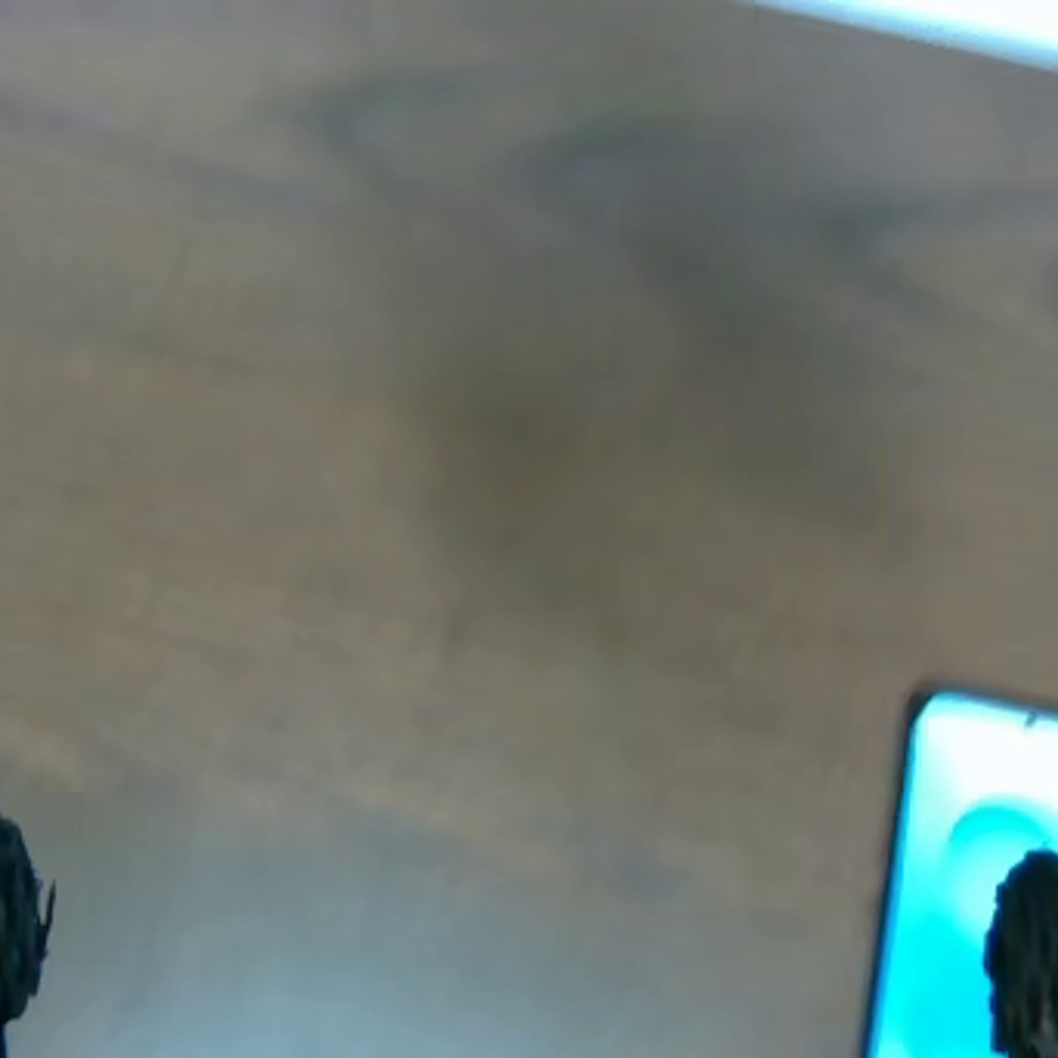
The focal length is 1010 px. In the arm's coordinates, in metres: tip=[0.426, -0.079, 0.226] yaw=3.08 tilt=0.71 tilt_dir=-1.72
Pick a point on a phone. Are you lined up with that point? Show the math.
Phone: at (1019, 778)
Going straight down, the gripper lands at: (453, 845)
Gap right in the image ≈ 0.186 m
Gap up in the image ≈ 0.023 m
Image right, in the arm's axes = (cos(yaw), sin(yaw)) = (cos(3.08), sin(3.08)) = (-0.998, 0.062)
Image up, in the arm's axes = (-sin(yaw), cos(yaw)) = (-0.062, -0.998)
Move = gap right · image right + gap up · image up = 0.186 · (-0.998, 0.062) + 0.023 · (-0.062, -0.998) = (-0.187, -0.011) m
Goal = tip + move = (0.426, -0.079) + (-0.187, -0.011) = (0.239, -0.090) m
Distance to move = √((-0.187)² + (-0.011)²) = 0.187 m
Lined up (within 0.02 m)? 0.187 ≥ 0.02, so no
